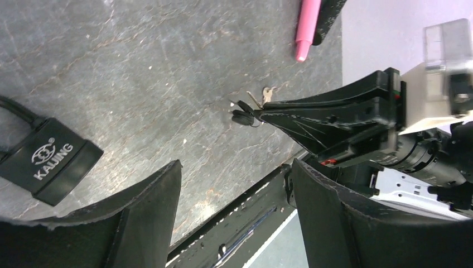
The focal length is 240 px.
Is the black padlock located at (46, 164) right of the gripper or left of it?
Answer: left
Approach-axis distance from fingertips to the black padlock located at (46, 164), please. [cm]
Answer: 1.8 cm
